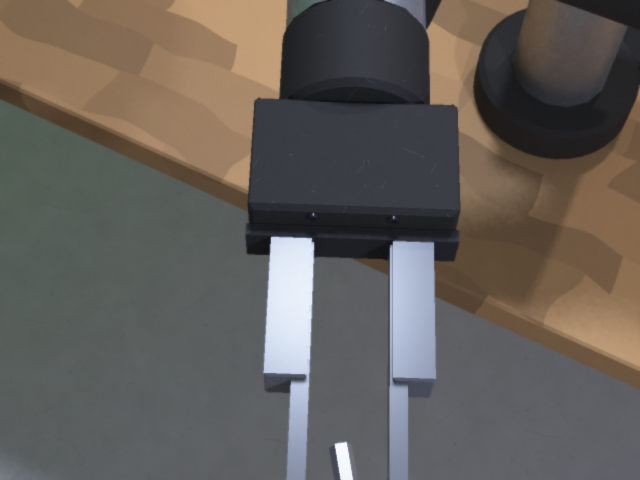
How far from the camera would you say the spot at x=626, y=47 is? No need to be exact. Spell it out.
Eighty-seven centimetres

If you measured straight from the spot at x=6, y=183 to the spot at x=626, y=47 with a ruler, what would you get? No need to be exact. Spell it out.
Ninety-three centimetres

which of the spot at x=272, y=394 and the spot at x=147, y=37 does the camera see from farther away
The spot at x=272, y=394

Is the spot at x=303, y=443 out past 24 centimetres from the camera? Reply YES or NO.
YES

